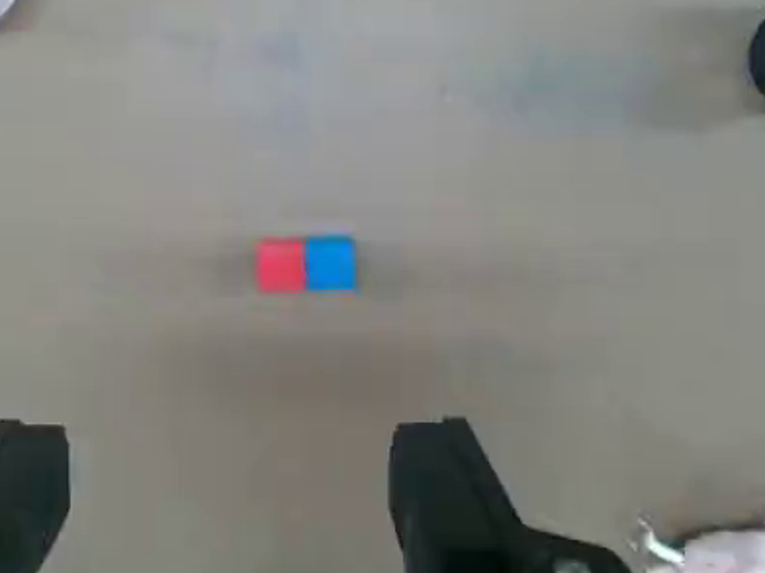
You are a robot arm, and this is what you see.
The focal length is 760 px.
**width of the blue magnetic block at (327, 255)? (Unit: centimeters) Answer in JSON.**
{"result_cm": 3.6}

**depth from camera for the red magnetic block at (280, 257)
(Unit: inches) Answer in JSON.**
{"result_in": 22.0}

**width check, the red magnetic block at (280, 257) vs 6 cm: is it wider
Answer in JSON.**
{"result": false}

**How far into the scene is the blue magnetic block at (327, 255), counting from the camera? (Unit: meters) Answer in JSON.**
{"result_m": 0.560}

